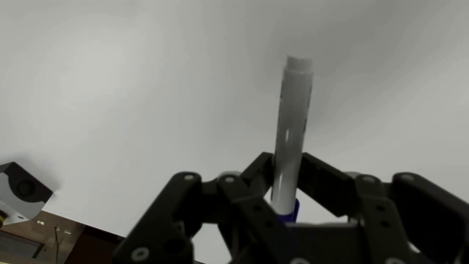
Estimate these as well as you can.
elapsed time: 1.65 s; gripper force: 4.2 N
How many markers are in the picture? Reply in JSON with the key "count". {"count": 1}
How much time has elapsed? 1.65 s
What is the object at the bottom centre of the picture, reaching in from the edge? It is a black robot gripper.
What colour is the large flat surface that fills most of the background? The surface is white, with greyish shading.
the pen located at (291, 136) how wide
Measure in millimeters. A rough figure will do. 16
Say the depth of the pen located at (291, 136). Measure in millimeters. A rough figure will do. 147
